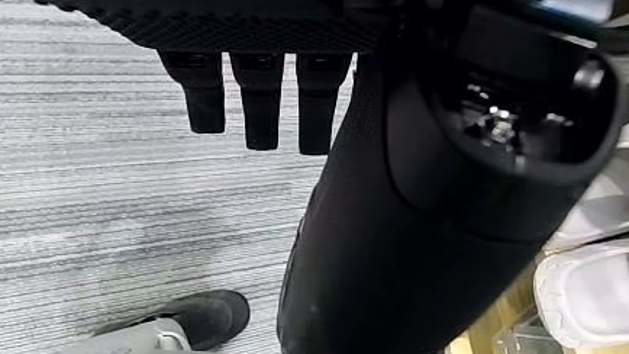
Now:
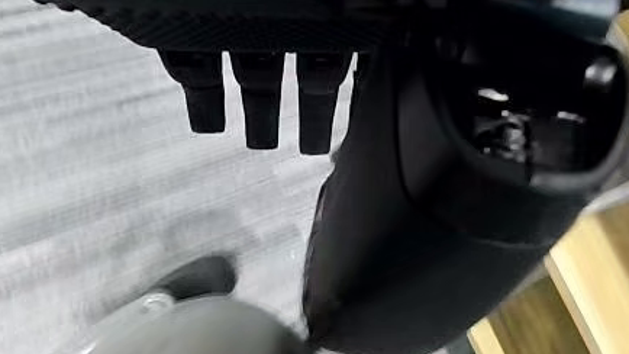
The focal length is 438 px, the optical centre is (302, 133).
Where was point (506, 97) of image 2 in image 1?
on the gripper
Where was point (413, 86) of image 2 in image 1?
on the gripper
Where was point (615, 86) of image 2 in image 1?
on the gripper
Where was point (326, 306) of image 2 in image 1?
on the gripper
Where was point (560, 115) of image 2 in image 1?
on the gripper
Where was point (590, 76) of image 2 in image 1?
on the gripper
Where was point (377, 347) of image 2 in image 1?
on the gripper
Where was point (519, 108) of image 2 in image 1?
on the gripper
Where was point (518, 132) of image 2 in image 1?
on the gripper
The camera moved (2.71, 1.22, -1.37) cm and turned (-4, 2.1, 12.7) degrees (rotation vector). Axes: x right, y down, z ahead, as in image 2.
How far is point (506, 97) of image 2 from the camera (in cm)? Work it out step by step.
In image 1: it moves with the camera, so can't triangulate
Estimated depth ≈ 5.9 cm
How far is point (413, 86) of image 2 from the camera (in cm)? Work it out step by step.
In image 1: it moves with the camera, so can't triangulate
Estimated depth ≈ 5.5 cm
